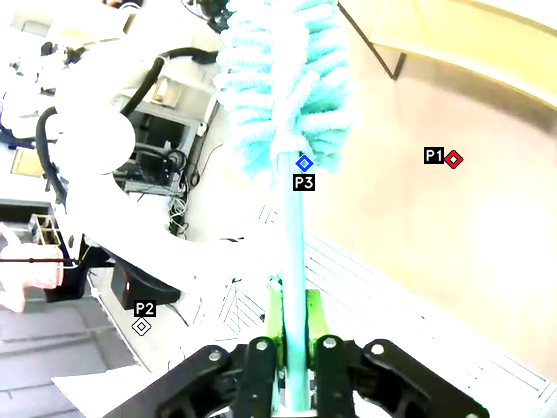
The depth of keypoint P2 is 2867 mm.
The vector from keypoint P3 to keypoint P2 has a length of 3275 mm.
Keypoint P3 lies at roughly 136 mm from the camera.
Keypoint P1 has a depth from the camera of 543 mm.
